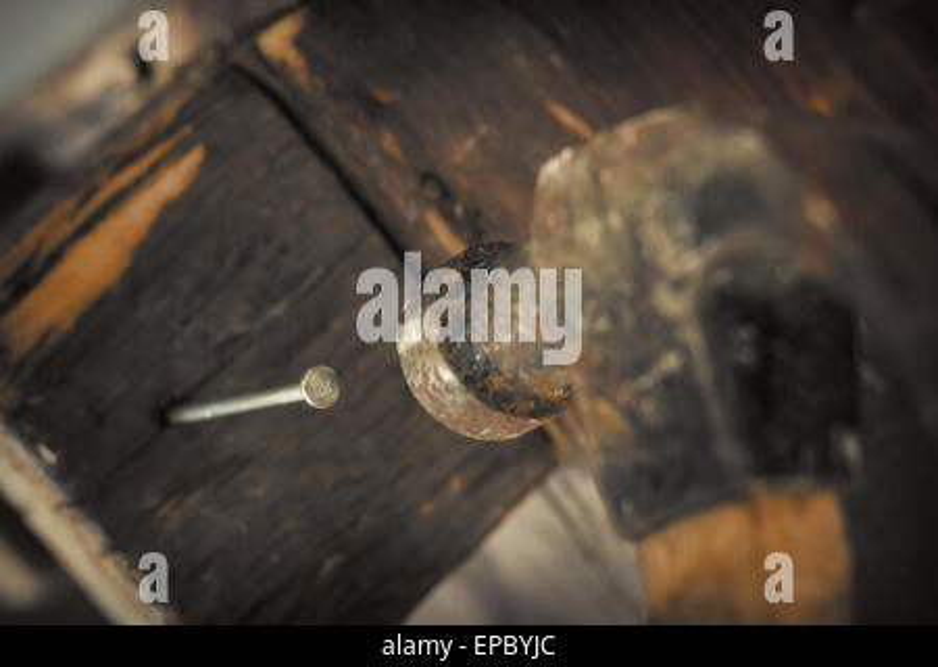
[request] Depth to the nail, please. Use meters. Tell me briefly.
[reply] From the viewpoint of this photo, the nail is 0.149 m away.
